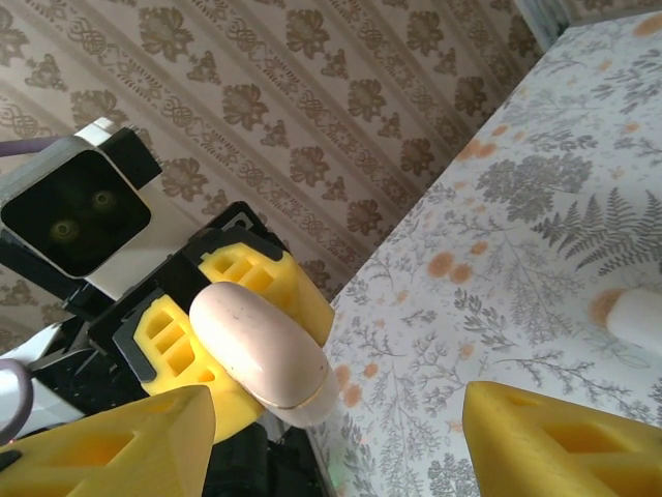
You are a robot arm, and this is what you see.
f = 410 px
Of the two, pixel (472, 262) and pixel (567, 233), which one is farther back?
pixel (472, 262)
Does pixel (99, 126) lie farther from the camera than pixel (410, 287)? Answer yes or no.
no
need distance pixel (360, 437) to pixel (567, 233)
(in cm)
31.7
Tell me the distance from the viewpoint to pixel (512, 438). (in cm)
7.0
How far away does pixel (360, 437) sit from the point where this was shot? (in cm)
45.7
